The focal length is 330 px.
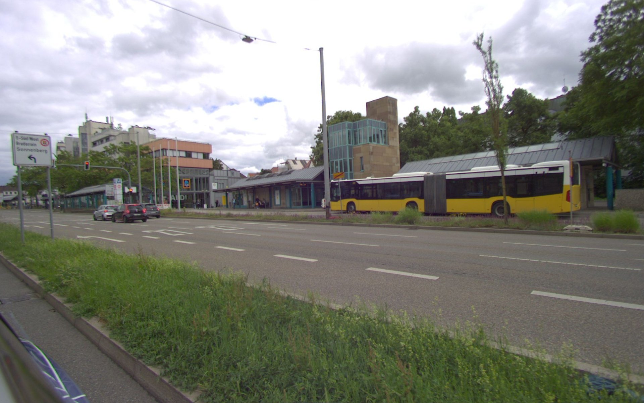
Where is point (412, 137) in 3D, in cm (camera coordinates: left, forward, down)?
(-1536, 5395, -978)

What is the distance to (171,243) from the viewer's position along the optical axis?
35.5ft

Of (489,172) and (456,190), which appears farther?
(456,190)

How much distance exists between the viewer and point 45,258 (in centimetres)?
709

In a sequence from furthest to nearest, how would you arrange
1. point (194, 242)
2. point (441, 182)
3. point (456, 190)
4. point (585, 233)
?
point (456, 190)
point (441, 182)
point (585, 233)
point (194, 242)

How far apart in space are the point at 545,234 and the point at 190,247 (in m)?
12.0

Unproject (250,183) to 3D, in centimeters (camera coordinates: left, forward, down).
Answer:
(848, 4273, -206)

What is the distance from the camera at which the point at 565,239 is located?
1047 centimetres

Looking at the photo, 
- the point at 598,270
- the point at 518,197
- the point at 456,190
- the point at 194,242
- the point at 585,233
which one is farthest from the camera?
the point at 456,190

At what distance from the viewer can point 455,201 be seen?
71.3ft

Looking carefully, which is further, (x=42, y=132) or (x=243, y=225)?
(x=243, y=225)

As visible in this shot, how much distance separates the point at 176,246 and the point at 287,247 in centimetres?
340

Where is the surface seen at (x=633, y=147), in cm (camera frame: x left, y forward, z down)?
(-3264, 3455, -527)

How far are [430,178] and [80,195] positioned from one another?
196 ft

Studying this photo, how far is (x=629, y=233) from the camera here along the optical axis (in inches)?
435

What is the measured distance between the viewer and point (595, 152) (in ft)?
71.2

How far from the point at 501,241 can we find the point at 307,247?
6.04m

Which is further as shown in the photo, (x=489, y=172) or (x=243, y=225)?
(x=489, y=172)

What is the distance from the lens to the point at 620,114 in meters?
20.0

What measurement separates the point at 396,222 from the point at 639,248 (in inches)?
377

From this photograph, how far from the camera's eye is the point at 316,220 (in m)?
20.6

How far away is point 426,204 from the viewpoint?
76.5 feet

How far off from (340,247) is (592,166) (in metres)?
23.6
